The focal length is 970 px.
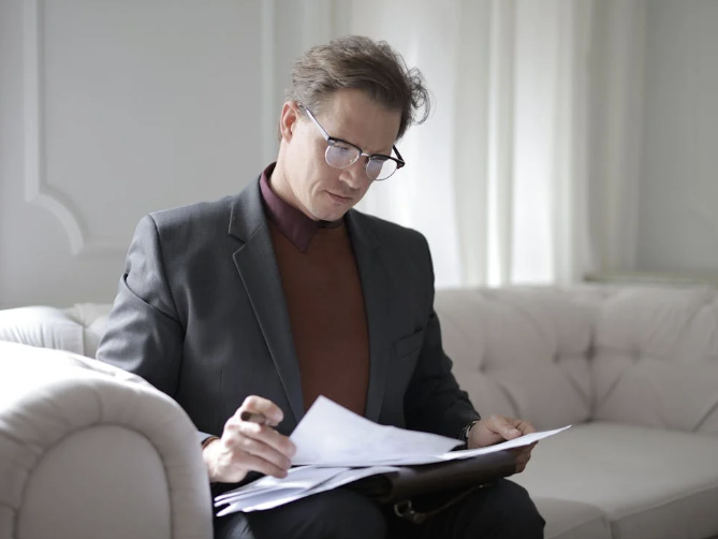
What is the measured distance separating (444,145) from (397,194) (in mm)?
213

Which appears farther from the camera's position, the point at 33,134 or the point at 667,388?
the point at 667,388

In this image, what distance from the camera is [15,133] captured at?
2.05 m

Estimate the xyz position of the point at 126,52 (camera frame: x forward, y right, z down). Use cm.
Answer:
(222, -53, -50)

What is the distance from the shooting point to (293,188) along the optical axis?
1.60 metres

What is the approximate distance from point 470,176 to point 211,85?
0.91 meters

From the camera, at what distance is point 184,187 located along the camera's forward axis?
234 cm

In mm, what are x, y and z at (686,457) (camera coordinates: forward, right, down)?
(2254, 759, 437)

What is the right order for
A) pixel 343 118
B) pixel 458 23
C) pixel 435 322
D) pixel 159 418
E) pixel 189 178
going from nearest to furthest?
1. pixel 159 418
2. pixel 343 118
3. pixel 435 322
4. pixel 189 178
5. pixel 458 23

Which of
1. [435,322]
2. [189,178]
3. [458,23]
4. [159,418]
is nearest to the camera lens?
[159,418]

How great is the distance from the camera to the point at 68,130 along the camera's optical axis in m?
2.12

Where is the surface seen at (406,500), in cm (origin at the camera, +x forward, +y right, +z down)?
(130, 6, 31)

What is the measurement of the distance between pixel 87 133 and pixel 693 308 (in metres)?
1.62

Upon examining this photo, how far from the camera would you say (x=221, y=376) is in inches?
57.4

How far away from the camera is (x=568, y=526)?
5.85ft

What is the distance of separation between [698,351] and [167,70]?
5.03 feet

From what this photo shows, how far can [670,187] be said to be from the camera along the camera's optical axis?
3.48 m

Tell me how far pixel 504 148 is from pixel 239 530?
2.00 meters

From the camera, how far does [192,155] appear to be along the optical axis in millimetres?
2348

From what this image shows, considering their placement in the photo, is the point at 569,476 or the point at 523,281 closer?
the point at 569,476

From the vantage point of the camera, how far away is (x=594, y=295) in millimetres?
2791

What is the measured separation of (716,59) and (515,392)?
5.25 feet

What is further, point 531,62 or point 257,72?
point 531,62
